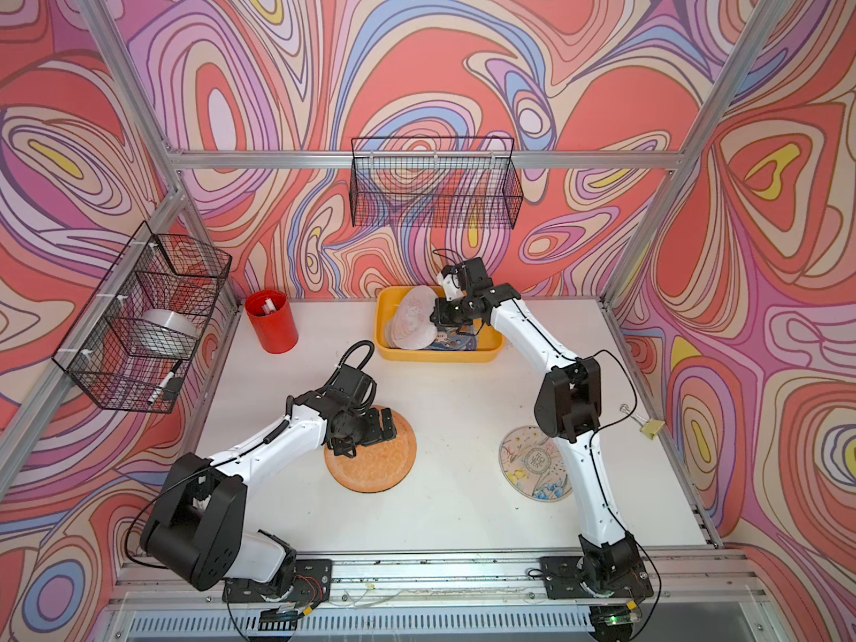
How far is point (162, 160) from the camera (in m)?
0.885
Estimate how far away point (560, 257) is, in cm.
116.0
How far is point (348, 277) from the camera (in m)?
1.201
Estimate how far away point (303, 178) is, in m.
0.967
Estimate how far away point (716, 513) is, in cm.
85.5
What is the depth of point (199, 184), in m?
0.967
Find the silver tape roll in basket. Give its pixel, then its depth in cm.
(169, 334), 71.3 cm
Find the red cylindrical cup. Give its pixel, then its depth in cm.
(271, 317), 101.1 cm
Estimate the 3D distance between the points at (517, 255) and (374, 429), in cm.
68.8
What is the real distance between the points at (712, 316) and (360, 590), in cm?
91.4
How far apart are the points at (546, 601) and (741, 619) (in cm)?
35.5
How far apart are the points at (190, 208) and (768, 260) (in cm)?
124.2
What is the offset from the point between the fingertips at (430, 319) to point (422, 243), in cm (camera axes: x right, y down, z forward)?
-1.4, -22.4, 11.1
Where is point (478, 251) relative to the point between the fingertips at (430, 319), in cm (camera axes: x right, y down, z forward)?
14.9, -20.6, 13.1
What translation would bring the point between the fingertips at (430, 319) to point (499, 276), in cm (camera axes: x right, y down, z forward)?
22.8, -14.1, 19.7
